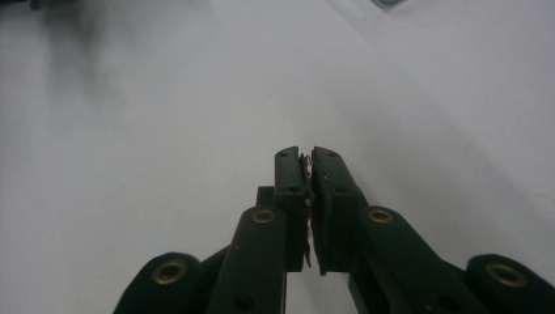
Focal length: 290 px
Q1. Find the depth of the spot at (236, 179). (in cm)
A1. Roughly 15.3 centimeters from the viewpoint.

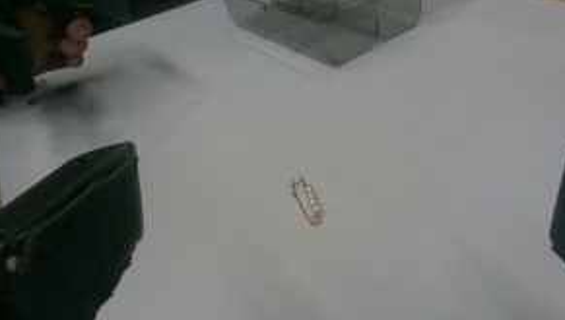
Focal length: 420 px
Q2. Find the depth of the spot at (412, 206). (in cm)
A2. Roughly 23.2 centimeters from the viewpoint.

